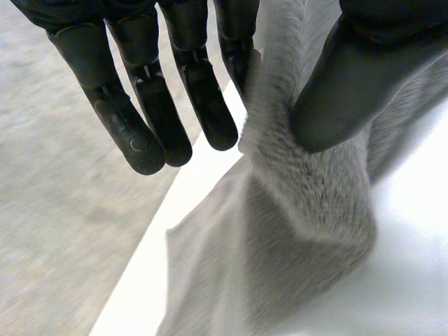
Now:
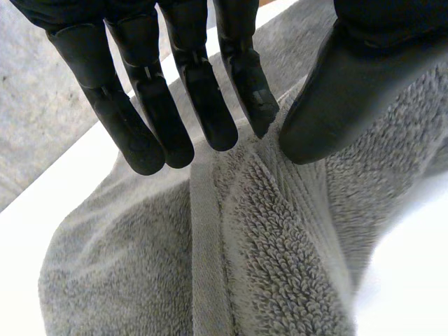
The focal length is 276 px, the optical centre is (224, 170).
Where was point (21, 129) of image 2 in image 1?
[120, 198]
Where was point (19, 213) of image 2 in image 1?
[136, 275]
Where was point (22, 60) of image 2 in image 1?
[109, 139]
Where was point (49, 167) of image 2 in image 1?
[149, 226]
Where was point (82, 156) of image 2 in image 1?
[175, 209]
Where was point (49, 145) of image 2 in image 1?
[145, 206]
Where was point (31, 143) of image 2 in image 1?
[130, 209]
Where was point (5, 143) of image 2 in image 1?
[111, 214]
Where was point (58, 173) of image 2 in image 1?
[158, 230]
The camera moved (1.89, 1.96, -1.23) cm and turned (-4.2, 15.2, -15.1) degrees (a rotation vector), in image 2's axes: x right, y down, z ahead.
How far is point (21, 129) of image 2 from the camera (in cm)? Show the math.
Match in image 1: (120, 198)
Lens distortion: small
Corrected for the turn = (120, 198) rotated by (4.2, -15.2, 15.1) degrees = (24, 138)
Shift in y = 138 - 129 = 9 px, too small to triangulate
Estimated depth: about 52.7 cm
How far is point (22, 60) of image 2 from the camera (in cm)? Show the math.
Match in image 1: (109, 139)
Lens distortion: small
Corrected for the turn = (109, 139) rotated by (4.2, -15.2, 15.1) degrees = (26, 67)
Shift in y = 67 - 60 = 7 px, too small to triangulate
Estimated depth: about 53.2 cm
